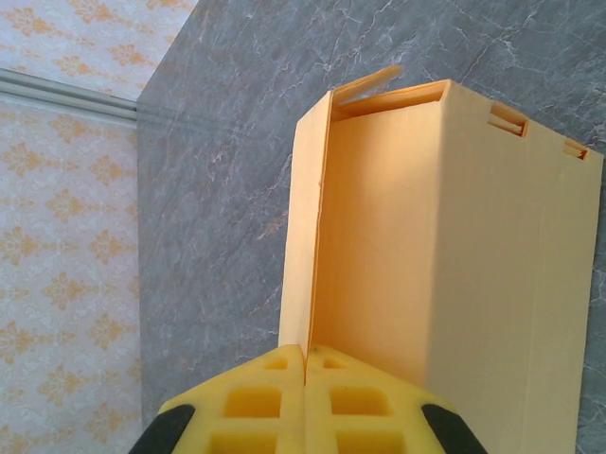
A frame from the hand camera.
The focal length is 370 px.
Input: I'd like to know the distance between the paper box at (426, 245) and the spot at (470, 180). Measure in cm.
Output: 2.1
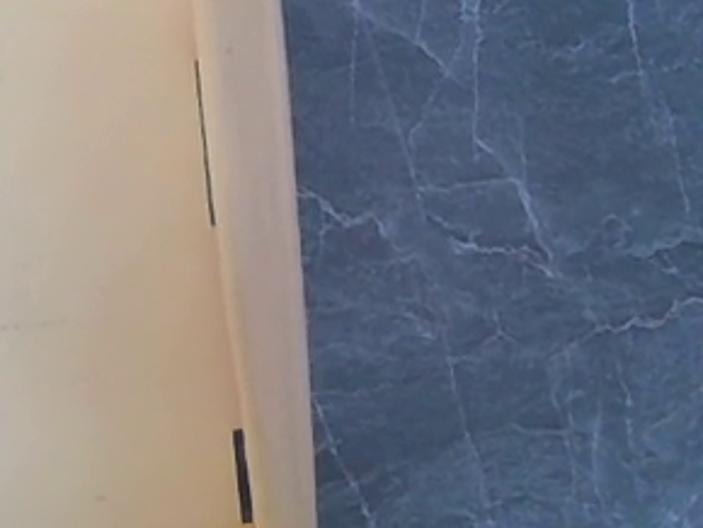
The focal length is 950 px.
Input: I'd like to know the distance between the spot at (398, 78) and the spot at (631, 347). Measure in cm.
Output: 5.1
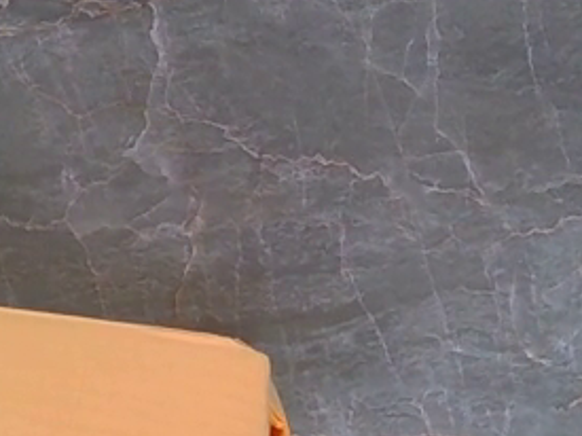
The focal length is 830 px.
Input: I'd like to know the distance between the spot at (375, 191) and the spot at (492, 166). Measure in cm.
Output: 3.0
